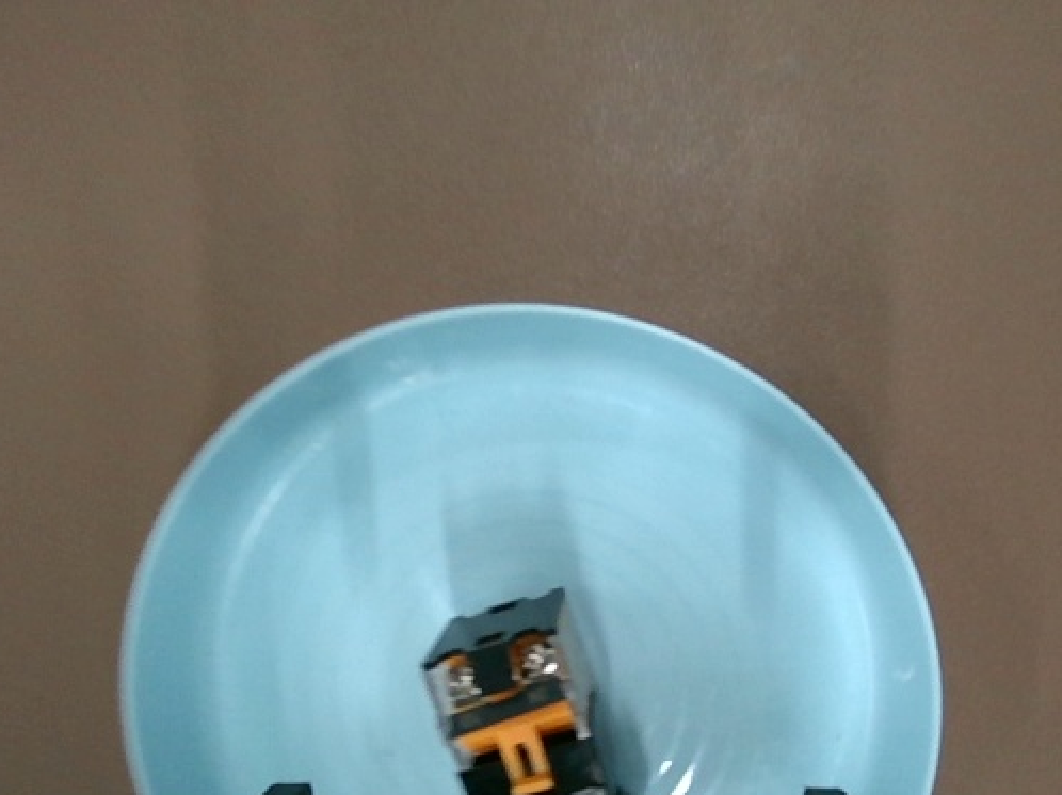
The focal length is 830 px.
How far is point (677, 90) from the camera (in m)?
0.181
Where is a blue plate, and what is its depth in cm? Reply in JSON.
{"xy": [459, 459], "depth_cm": 19.2}
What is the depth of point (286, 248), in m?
0.188
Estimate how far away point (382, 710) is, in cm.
20.2
